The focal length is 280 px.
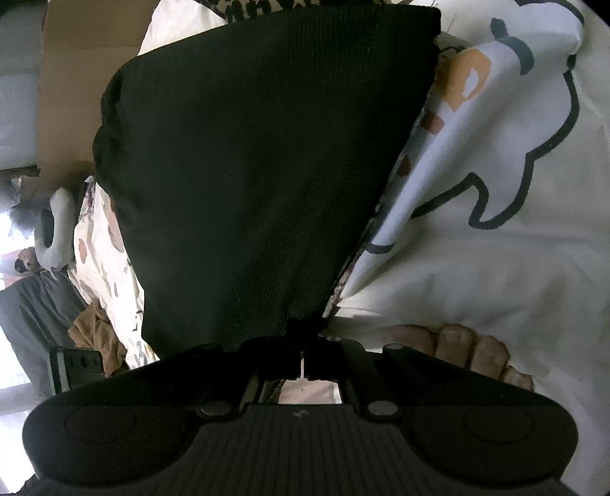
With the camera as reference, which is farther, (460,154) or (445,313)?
(445,313)

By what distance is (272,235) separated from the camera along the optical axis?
0.507 feet

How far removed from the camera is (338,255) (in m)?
0.13

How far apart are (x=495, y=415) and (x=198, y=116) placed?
0.23 meters

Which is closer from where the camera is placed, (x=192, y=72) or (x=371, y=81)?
(x=371, y=81)

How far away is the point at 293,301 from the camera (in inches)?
5.81

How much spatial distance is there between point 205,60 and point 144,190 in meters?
0.17

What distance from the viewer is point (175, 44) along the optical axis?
7.82 inches

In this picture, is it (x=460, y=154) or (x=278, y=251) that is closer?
(x=460, y=154)

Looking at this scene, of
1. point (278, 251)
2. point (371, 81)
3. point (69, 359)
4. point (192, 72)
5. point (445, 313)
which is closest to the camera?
point (371, 81)

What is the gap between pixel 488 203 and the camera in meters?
0.09

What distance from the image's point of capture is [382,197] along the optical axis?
0.12 metres

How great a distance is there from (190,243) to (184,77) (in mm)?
147

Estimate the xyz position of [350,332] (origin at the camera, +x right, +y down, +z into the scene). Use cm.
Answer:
(2.5, 3.8, 14.5)

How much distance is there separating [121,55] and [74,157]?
0.46 metres

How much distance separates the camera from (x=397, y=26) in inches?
3.10

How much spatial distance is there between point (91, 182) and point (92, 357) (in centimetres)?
67.0

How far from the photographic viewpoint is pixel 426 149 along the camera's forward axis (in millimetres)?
101

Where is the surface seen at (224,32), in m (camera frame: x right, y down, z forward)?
(-0.054, -0.159, 0.146)

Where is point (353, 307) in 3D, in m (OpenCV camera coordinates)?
(0.025, 0.024, 0.139)

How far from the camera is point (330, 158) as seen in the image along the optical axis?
0.12m

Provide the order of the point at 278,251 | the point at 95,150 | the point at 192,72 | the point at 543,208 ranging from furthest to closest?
1. the point at 95,150
2. the point at 192,72
3. the point at 278,251
4. the point at 543,208

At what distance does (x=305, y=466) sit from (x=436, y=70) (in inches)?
5.30
